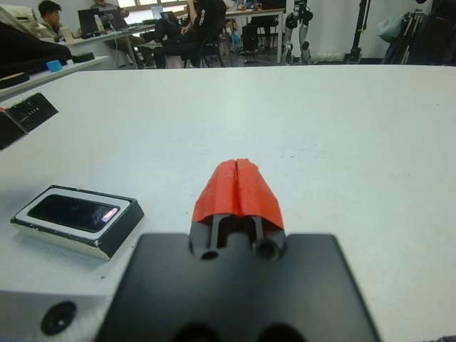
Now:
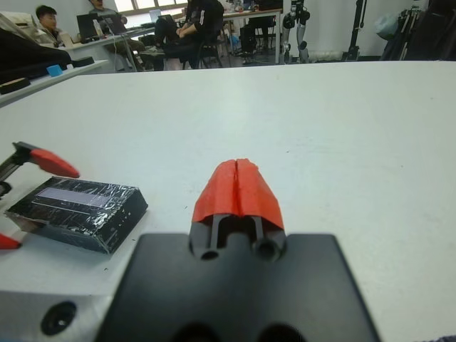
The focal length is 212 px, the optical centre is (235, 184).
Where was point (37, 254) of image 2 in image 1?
[33, 257]
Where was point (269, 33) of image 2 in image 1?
[271, 32]
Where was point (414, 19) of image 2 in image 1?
[417, 22]
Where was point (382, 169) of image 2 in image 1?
[385, 177]
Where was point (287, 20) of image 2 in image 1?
[290, 20]
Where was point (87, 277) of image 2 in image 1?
[83, 283]
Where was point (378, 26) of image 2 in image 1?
[381, 28]
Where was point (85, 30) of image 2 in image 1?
[87, 26]
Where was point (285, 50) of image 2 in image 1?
[287, 50]
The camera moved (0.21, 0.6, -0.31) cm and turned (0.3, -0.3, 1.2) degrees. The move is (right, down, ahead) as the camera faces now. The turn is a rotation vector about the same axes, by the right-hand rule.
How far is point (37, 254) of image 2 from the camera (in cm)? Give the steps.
Match in image 1: (33, 257)
Lens distortion: small
Corrected for the turn = (33, 257) rotated by (-0.3, 0.3, -1.2) degrees = (36, 262)
Shift in y = 262 - 254 = 8 px, too small to triangulate
Estimated depth: about 17.6 cm
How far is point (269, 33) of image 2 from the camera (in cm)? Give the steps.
Match in image 1: (271, 32)
Lens distortion: small
Corrected for the turn = (271, 32) rotated by (-0.3, 0.3, -1.2) degrees = (269, 33)
Shift in x = 269 - 269 = 0 px, too small to triangulate
Estimated depth: about 314.8 cm
